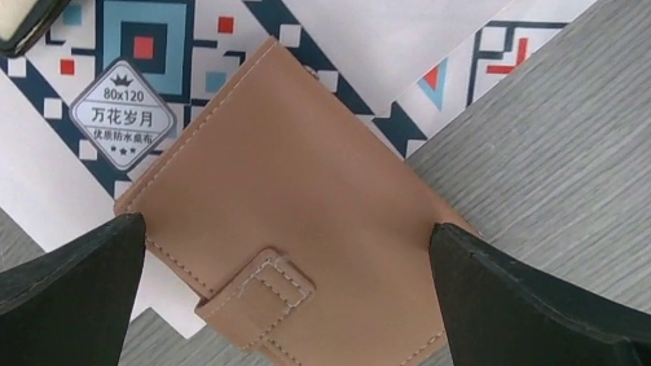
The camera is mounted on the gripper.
1. Can the hand, opened 20 cm, get around the tan wallet? Yes or no?
Yes
2. What distance separates the tan wallet from the camera in centimeters?
It's 14.8 cm away.
